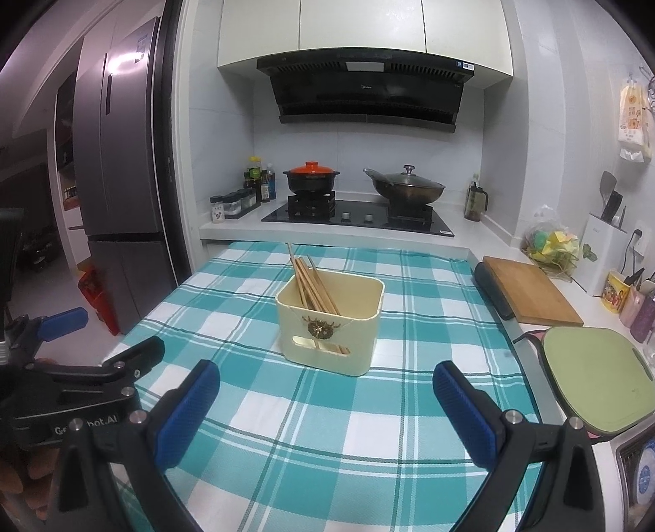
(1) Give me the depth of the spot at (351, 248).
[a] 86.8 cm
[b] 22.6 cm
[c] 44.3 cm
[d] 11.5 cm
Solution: a
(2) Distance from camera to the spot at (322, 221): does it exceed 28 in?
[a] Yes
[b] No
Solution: a
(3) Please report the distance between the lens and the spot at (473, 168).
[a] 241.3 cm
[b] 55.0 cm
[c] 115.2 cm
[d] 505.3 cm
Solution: c
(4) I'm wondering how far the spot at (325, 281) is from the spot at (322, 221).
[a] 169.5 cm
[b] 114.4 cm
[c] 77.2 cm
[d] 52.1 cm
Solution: d
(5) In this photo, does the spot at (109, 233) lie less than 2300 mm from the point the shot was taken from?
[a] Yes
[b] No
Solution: a
